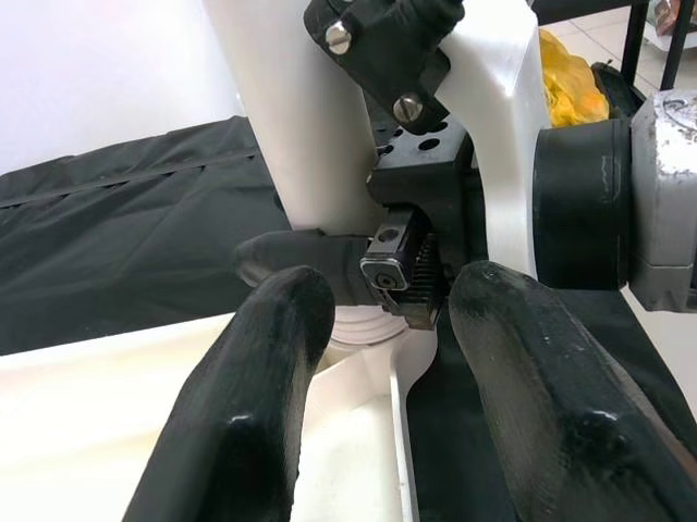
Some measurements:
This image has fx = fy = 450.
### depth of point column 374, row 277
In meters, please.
around 0.109 m

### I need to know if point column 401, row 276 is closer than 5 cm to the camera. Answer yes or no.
no

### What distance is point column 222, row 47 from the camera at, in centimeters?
around 11.6 cm

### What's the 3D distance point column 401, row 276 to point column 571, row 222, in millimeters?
around 42 mm

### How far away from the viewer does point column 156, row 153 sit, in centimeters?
around 48.1 cm

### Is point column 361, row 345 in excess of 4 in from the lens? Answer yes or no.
yes

